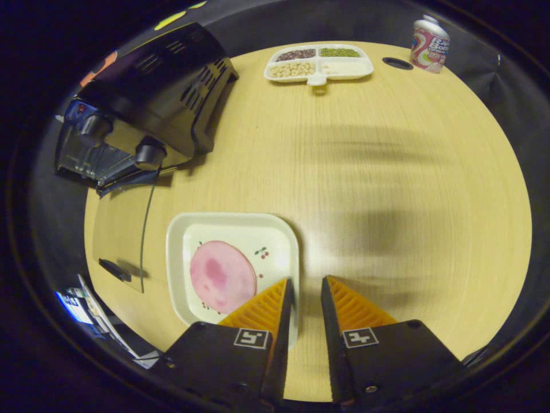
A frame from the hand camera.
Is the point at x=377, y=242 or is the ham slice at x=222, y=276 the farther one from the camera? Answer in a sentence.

Measured from the camera, the farther of the point at x=377, y=242 and the ham slice at x=222, y=276 is the ham slice at x=222, y=276.

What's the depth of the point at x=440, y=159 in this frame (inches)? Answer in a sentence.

The photo places the point at x=440, y=159 at a depth of 4.4 in.

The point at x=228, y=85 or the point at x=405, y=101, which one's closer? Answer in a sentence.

Between the point at x=228, y=85 and the point at x=405, y=101, the nearer to the camera turns out to be the point at x=405, y=101.

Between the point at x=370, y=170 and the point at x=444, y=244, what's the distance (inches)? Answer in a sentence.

In the real scene, the point at x=370, y=170 and the point at x=444, y=244 are separated by 3.9 in, point to point.

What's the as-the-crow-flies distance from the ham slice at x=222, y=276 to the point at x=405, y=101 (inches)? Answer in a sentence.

The actual distance between the ham slice at x=222, y=276 and the point at x=405, y=101 is close to 11.3 in.

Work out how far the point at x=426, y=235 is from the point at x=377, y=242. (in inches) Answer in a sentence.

Between the point at x=426, y=235 and the point at x=377, y=242, the distance is 1.8 in.

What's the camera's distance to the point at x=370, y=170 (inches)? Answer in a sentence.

The point at x=370, y=170 appears at a camera distance of 5.3 in.

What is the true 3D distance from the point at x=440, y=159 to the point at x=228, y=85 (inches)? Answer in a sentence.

The point at x=228, y=85 lies at a distance from the point at x=440, y=159 of about 12.7 in.

